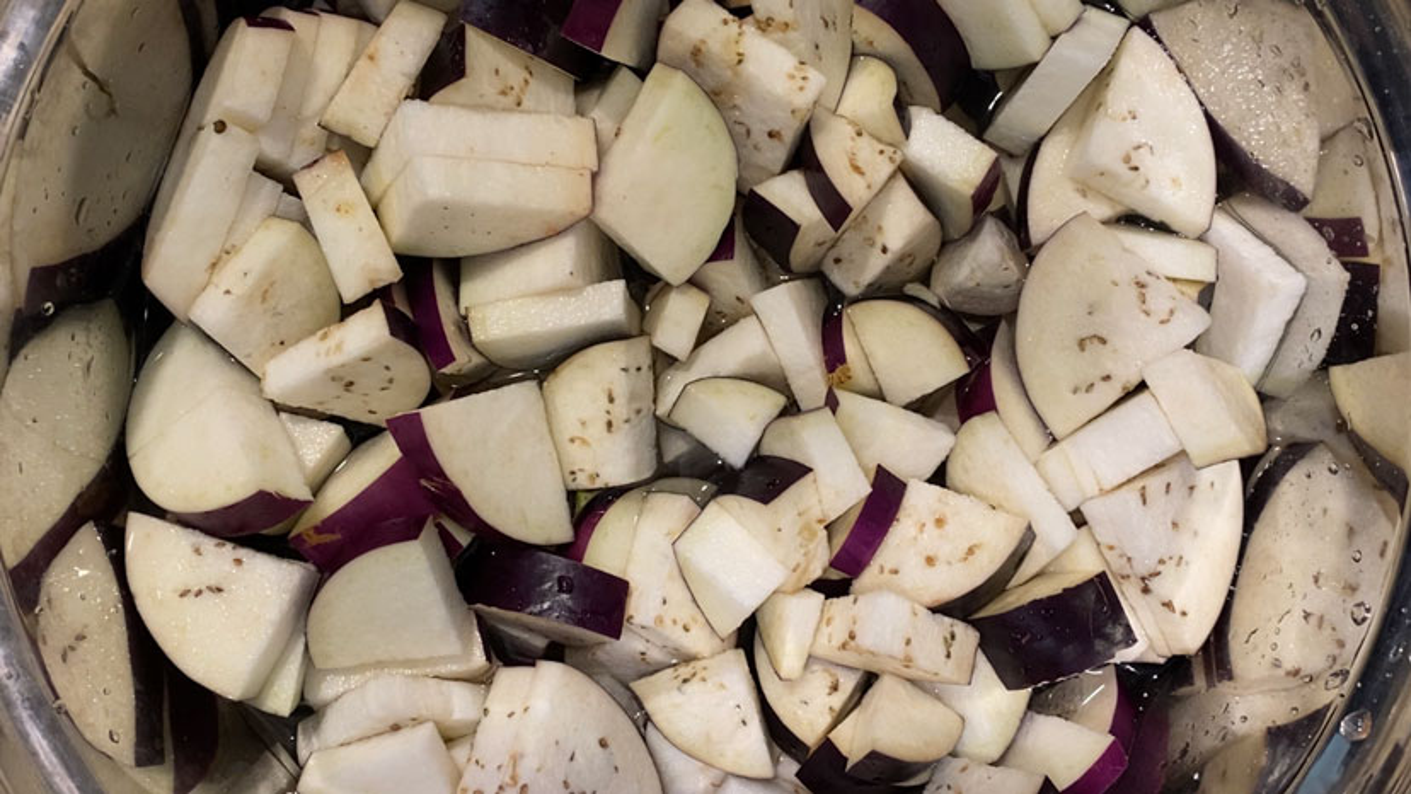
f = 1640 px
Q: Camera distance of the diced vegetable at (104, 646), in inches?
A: around 11.8 in
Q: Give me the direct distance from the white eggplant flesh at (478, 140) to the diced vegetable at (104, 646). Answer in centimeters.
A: around 11.6 cm
